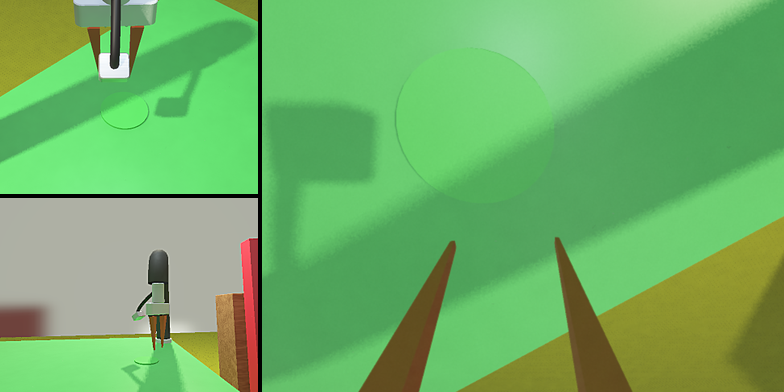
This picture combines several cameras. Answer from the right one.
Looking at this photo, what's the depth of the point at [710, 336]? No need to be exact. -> The camera is 132 centimeters from the point at [710, 336].
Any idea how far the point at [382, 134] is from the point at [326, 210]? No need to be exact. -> It comes to 8 centimeters.
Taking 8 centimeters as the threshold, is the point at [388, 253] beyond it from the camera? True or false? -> true
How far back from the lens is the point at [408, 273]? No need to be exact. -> Its depth is about 21 centimeters.
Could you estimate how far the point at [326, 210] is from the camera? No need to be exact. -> Approximately 18 centimeters.
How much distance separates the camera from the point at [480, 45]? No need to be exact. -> Depth: 13 centimeters.
